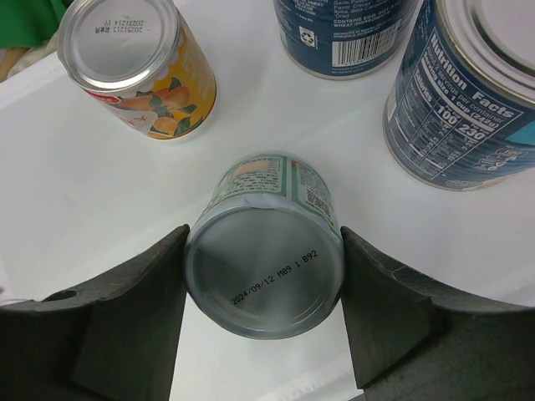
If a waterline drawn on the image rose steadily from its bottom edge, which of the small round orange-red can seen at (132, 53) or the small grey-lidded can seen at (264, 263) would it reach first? the small grey-lidded can
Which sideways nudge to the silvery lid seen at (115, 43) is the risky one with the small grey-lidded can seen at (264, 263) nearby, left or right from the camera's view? right
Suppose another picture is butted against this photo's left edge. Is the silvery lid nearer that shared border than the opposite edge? yes
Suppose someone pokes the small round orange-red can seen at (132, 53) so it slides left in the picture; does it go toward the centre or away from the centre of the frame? away from the centre
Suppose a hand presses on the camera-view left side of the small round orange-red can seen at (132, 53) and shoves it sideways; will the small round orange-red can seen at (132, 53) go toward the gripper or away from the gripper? toward the gripper
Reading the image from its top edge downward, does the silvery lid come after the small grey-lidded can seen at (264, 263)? no
